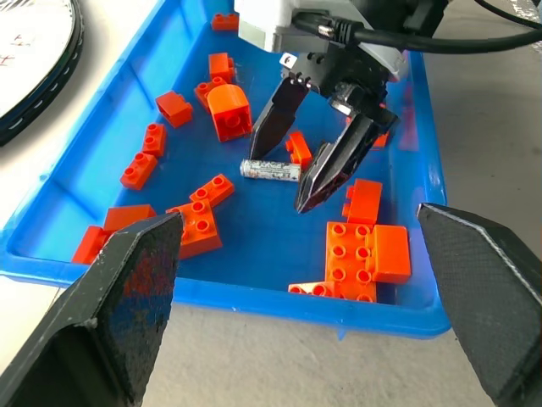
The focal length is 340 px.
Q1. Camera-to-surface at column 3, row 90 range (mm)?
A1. About 322 mm.

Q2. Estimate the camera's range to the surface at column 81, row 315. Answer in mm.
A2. About 55 mm from the camera.

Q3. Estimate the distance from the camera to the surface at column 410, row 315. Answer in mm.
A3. Close to 140 mm.

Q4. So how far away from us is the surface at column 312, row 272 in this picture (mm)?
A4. 207 mm.

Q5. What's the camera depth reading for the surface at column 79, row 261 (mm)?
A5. Somewhere near 205 mm.

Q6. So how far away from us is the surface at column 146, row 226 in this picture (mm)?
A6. Estimated at 78 mm.

